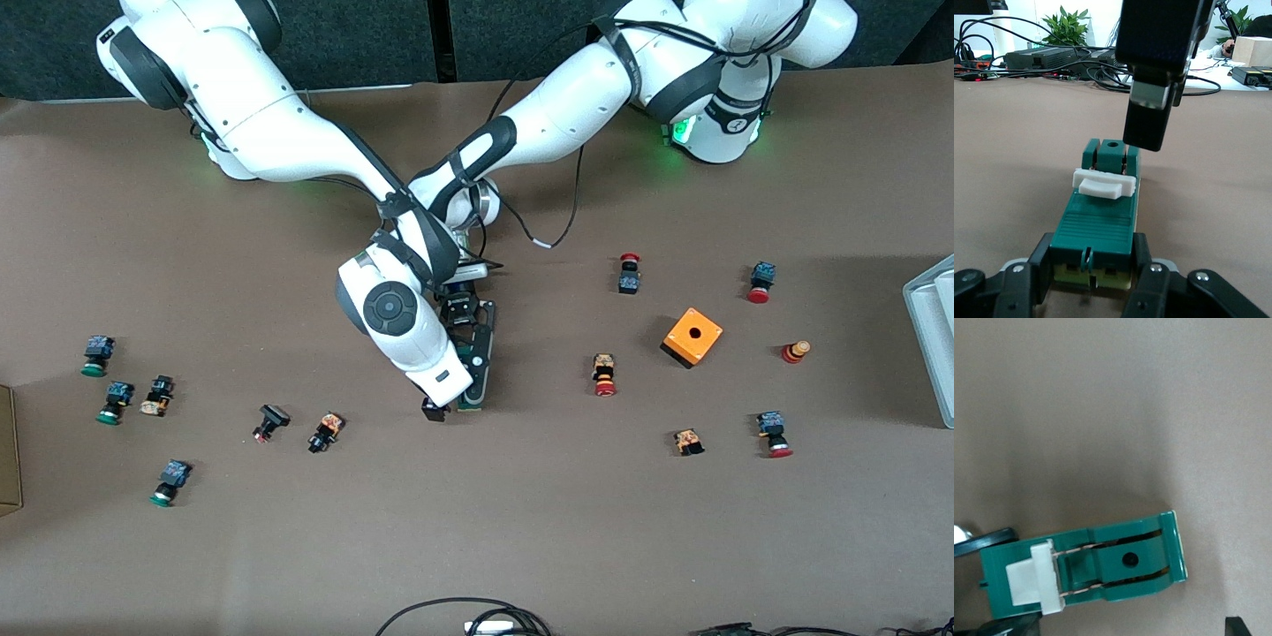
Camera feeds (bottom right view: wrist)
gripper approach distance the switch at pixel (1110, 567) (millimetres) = 9
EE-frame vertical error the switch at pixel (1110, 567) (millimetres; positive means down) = -30
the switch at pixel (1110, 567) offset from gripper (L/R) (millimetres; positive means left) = +12
